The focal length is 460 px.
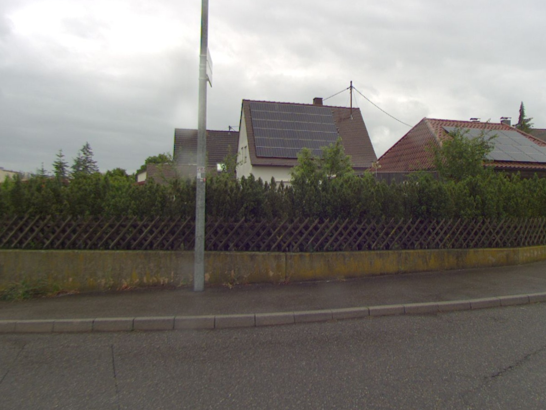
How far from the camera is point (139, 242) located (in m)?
8.32

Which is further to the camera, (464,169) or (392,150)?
(392,150)

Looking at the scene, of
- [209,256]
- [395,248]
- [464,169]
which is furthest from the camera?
[464,169]

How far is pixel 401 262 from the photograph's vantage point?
8358 mm

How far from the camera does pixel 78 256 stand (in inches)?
313

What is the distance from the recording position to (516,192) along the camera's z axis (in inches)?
374

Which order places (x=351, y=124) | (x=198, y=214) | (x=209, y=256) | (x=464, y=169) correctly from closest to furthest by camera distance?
(x=198, y=214) < (x=209, y=256) < (x=464, y=169) < (x=351, y=124)

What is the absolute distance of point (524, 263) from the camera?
9095mm

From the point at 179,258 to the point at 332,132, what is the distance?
26.5 metres

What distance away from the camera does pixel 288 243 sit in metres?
7.94

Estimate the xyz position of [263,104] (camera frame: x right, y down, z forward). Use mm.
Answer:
(-671, -7121, 33472)

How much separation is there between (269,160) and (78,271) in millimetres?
22764

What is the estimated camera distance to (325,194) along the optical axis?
26.9 ft

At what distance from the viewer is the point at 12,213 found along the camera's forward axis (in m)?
8.13

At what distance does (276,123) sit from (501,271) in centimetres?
2539

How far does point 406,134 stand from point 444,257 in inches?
603

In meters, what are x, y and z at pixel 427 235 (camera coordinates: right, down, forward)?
(2.97, 0.56, 8.64)

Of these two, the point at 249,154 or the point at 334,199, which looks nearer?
the point at 334,199

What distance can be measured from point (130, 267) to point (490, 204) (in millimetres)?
7003

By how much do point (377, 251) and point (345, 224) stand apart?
0.75m

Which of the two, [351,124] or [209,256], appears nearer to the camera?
[209,256]

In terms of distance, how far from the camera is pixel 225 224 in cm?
793

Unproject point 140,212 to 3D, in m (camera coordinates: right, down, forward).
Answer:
(-2.34, 0.12, 8.25)
